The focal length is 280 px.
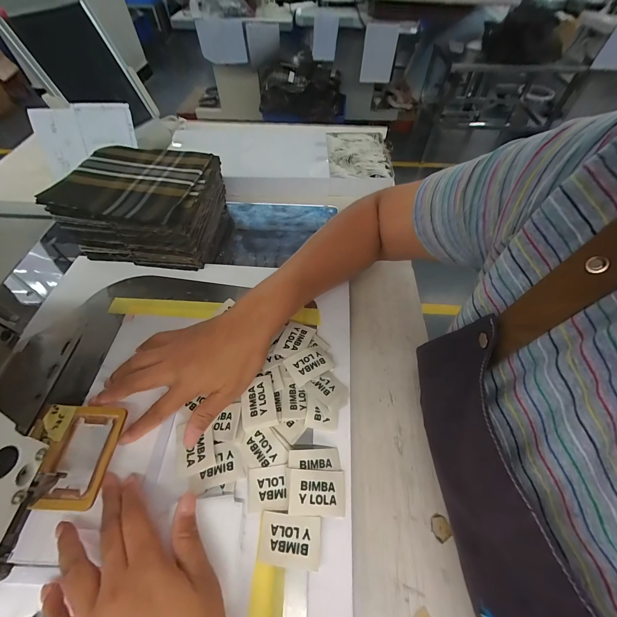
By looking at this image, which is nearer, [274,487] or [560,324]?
[560,324]

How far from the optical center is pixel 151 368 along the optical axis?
276 mm

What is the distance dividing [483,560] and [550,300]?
17.8 centimetres

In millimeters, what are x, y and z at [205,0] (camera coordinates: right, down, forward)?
(-655, -1962, 1786)

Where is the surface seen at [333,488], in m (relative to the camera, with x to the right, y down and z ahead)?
(0.022, 0.159, 0.248)

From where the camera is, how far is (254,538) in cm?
23.2

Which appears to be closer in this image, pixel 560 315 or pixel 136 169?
pixel 560 315

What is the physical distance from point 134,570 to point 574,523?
271 millimetres

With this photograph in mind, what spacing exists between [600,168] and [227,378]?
0.308 meters

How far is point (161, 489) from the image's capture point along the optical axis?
24.8 centimetres

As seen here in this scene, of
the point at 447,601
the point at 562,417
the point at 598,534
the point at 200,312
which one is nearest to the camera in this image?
the point at 598,534

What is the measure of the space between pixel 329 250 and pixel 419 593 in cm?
32.2

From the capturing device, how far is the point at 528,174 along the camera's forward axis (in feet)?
0.682

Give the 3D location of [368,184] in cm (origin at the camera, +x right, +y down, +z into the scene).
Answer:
(10.7, -22.4, 50.7)

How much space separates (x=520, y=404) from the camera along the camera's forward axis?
0.635 feet

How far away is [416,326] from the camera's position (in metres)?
0.370

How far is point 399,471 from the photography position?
0.915ft

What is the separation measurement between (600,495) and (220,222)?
1.609 ft

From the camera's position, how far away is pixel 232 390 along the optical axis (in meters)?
0.267

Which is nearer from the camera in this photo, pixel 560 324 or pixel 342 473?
pixel 560 324

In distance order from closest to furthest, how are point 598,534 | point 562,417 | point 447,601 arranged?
1. point 598,534
2. point 562,417
3. point 447,601

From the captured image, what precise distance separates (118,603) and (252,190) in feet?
1.725

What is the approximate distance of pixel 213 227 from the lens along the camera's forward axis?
419mm
